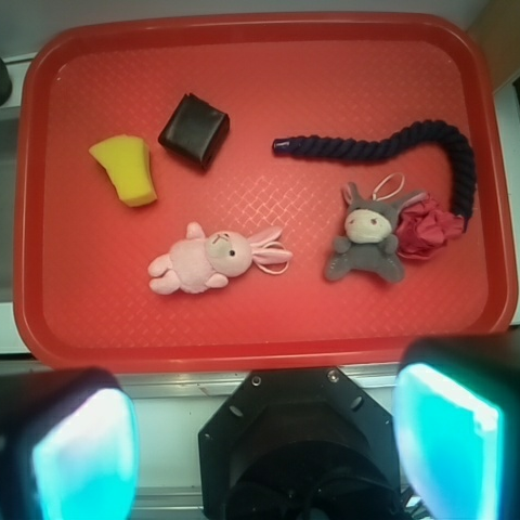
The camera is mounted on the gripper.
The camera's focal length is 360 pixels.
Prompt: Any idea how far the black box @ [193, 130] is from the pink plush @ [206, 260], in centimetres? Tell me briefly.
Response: Around 10.6 centimetres, point to point.

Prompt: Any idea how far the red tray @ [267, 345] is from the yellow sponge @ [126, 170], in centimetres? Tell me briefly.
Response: Around 17.5 centimetres, point to point.

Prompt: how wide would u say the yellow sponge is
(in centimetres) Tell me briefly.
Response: Best guess: 3.5 centimetres.

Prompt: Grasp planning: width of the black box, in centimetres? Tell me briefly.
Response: Maybe 4.5 centimetres.

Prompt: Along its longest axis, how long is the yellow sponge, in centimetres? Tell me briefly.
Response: Around 6.0 centimetres long.

